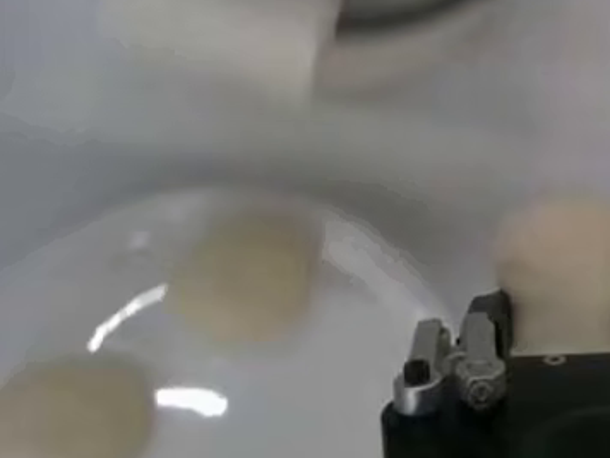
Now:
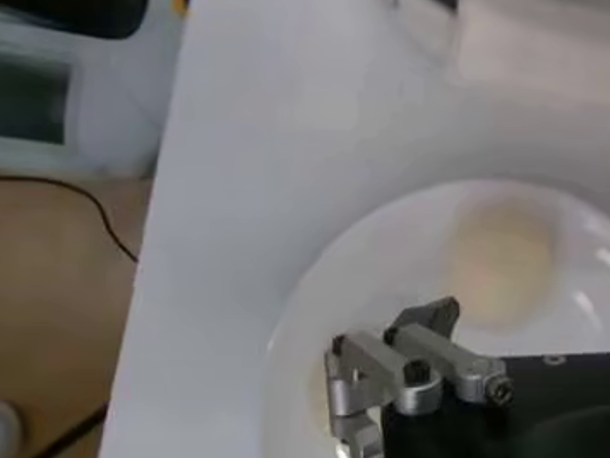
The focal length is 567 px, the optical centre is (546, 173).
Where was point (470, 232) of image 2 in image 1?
[211, 246]
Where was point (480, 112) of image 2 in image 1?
[238, 117]
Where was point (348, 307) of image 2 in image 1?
[46, 328]
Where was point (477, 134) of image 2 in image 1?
[232, 140]
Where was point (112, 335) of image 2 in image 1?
out of view
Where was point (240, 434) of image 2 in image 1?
out of view
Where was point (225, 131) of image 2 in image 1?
out of view
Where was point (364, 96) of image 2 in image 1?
[92, 92]
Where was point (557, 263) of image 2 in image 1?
[317, 282]
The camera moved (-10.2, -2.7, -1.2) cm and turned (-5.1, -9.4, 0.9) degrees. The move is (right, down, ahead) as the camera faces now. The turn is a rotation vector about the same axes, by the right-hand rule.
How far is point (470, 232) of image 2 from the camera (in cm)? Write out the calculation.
In image 1: (211, 246)
Lens distortion: small
Corrected for the turn = (211, 246) rotated by (5.1, 9.4, -0.9) degrees = (329, 196)
Parallax in x = 329 - 470 = -141 px
Pixels from centre = 329 - 546 = -217 px
Depth = (focal length * move right - pixels from centre * move ahead) / parallax = (567 * (-10.2) - (-217) * (-1.2)) / (-141) = (-5783.4 - 260.4) / (-141) = -6043.8 / (-141) = 42.9 cm
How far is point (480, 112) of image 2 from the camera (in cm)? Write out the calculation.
In image 1: (238, 117)
Lens distortion: small
Corrected for the turn = (238, 117) rotated by (5.1, 9.4, -0.9) degrees = (346, 75)
Parallax in x = 346 - 480 = -134 px
Pixels from centre = 346 - 546 = -200 px
Depth = (focal length * move right - pixels from centre * move ahead) / parallax = (567 * (-10.2) - (-200) * (-1.2)) / (-134) = (-5783.4 - 240) / (-134) = -6023.4 / (-134) = 45.0 cm
